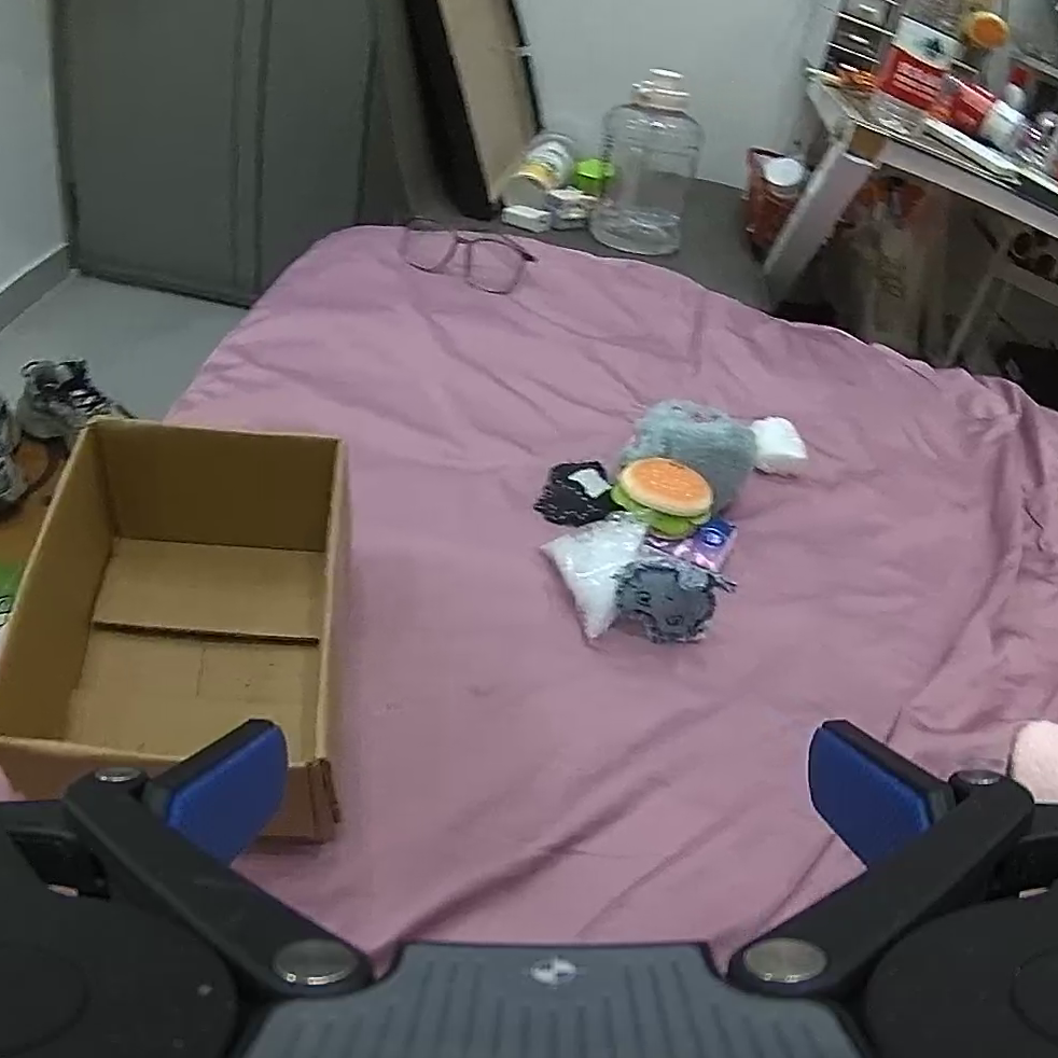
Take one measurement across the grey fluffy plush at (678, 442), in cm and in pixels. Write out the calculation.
True size ≈ 8.6 cm
Opposite edges: (637, 424), (749, 474)
Size in the image = √((749 - 637)² + (474 - 424)²) = 123 px
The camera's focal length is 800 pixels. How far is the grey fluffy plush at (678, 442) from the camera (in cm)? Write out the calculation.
Depth = focal length · true size / size in the image = 800 · 8.6 / 123 = 55.9 cm
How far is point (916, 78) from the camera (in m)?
0.654
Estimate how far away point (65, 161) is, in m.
1.349
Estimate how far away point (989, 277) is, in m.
1.005
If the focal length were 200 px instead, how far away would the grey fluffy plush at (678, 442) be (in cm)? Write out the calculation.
Depth = focal length · true size / size in the image = 200 · 8.6 / 123 = 14.0 cm
